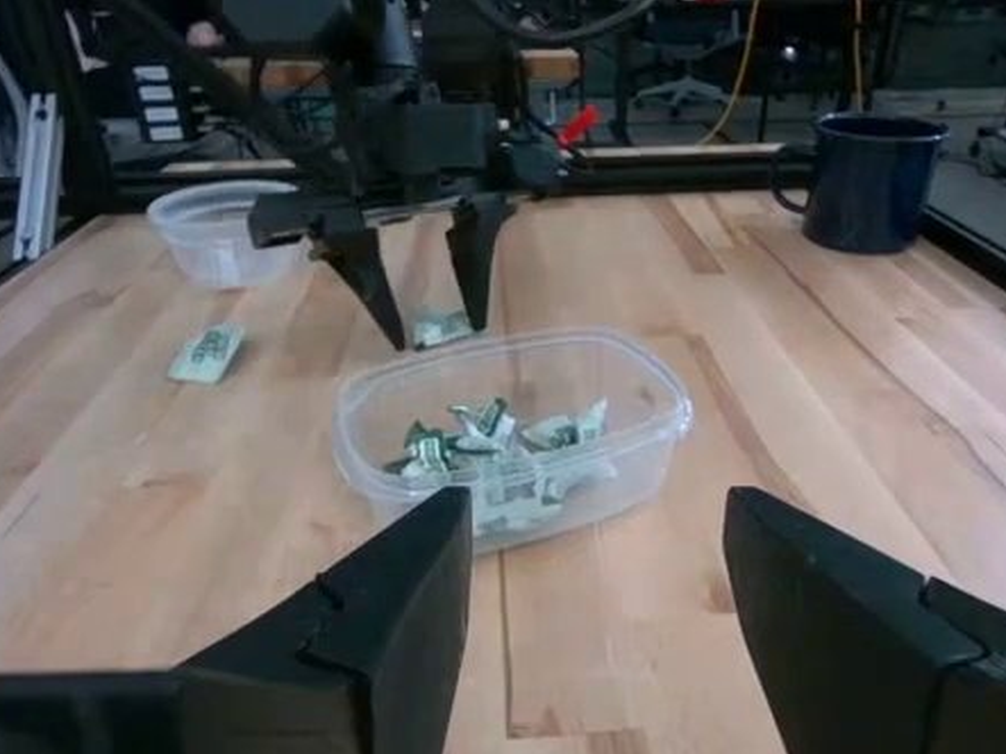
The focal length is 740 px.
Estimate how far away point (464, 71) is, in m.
0.393
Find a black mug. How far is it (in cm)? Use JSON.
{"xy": [875, 162], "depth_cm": 54.5}
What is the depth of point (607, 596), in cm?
28.1
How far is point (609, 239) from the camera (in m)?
0.608
